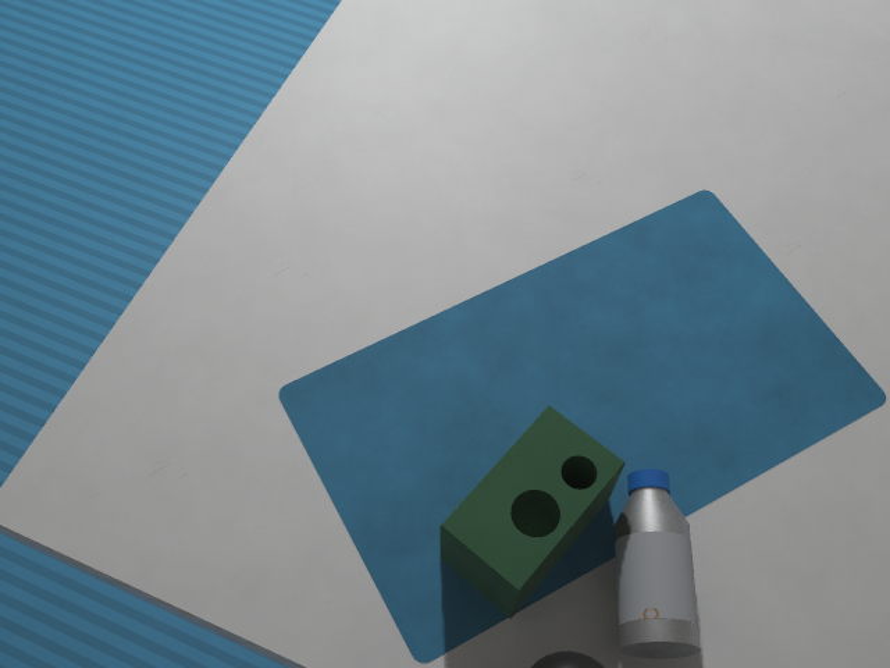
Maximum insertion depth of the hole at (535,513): 2.4 centimeters
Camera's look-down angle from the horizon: 60°
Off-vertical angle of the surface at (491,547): 90°
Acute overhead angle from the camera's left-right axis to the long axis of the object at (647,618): 88°
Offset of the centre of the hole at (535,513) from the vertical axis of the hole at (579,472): 4.3 centimeters
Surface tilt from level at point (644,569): 27°
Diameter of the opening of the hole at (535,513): 3.3 centimeters
